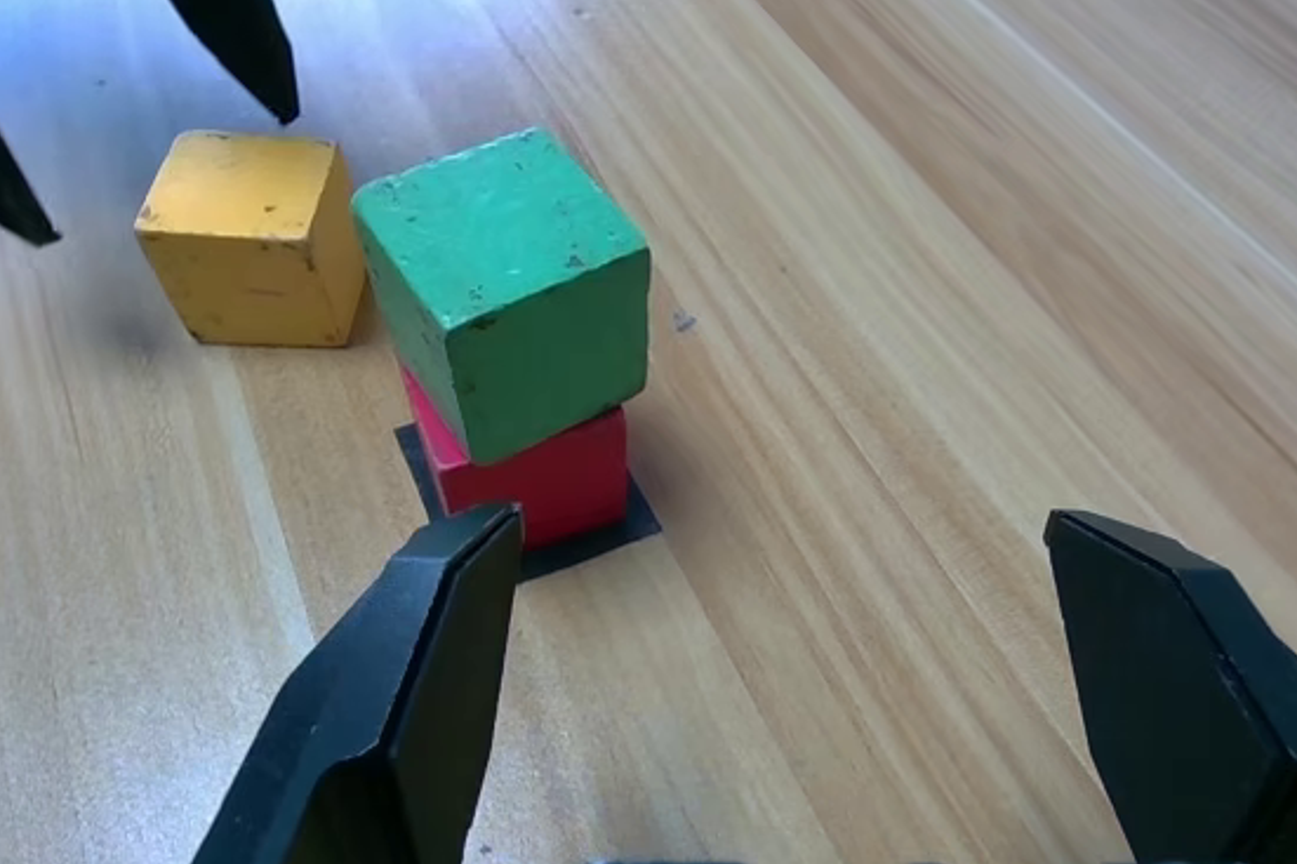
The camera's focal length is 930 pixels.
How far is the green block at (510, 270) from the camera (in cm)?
17.3
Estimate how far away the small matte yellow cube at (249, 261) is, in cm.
23.1
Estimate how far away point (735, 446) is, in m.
0.240
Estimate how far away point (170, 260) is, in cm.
22.1
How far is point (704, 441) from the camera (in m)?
0.241
